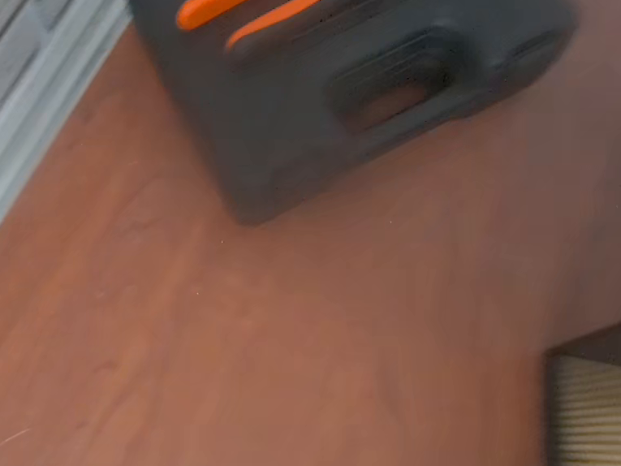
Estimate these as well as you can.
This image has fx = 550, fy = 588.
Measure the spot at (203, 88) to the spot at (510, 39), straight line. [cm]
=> 19
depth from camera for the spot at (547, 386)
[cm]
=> 37
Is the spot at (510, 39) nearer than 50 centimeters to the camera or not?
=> yes
